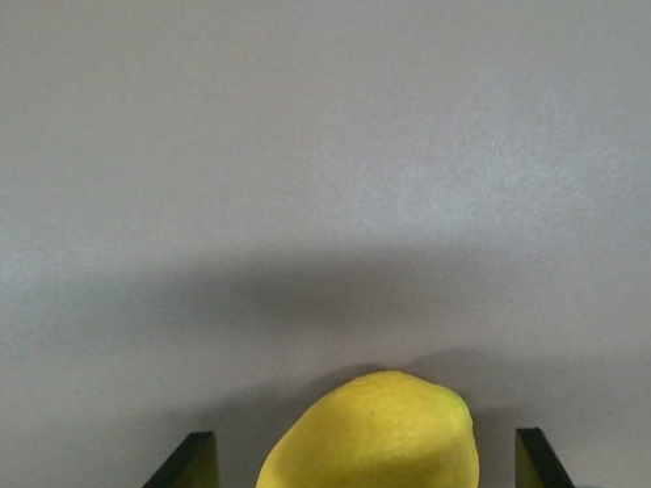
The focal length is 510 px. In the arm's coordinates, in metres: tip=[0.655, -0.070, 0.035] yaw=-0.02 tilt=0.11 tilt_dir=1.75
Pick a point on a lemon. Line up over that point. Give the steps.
Lemon: at (366, 474)
Where the gripper would land: (367, 437)
Offset right in the image ≈ 0.000 m
Offset up in the image ≈ -0.008 m
Image right, in the arm's axes = (cos(yaw), sin(yaw)) = (cos(-0.02), sin(-0.02)) = (1.000, -0.020)
Image up, in the arm's axes = (-sin(yaw), cos(yaw)) = (0.020, 1.000)
Move = offset right * image right + offset up * image up = 0.000 * (1.000, -0.020) + (-0.008) * (0.020, 1.000) = (0.000, -0.008) m
Target = tip + move = (0.655, -0.070) + (0.000, -0.008) = (0.655, -0.078) m
Length of the move = sqrt(0.000^2 + (-0.008)^2) = 0.008 m
Lined up before moving (within 0.02 m)? 0.008 < 0.02, so yes
